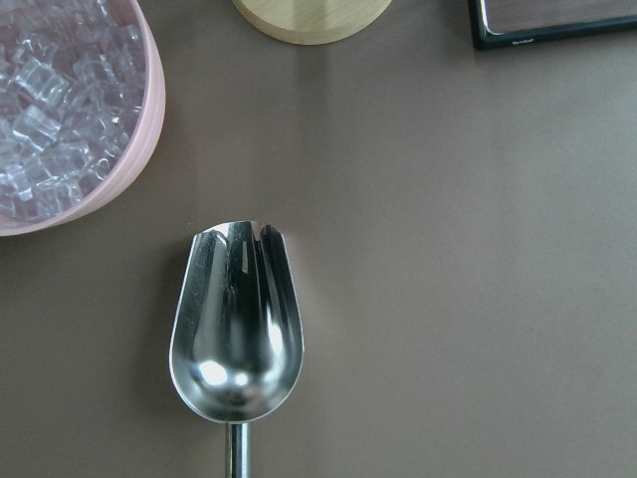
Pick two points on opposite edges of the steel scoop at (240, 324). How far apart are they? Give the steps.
Actual span: about 15.1 cm
Edges: (225, 425), (256, 223)
Apparent span = sqrt((256 - 225)^2 + (425 - 223)^2) = 204 px
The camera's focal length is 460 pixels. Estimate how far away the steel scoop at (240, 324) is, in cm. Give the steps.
Depth = focal length * actual span / apparent span = 460 * 15.1 / 204 = 34.0 cm
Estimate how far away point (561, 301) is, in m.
0.353
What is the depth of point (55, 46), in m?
0.337
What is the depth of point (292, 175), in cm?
37.3
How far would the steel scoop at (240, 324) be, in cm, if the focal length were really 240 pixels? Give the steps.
Depth = focal length * actual span / apparent span = 240 * 15.1 / 204 = 17.8 cm
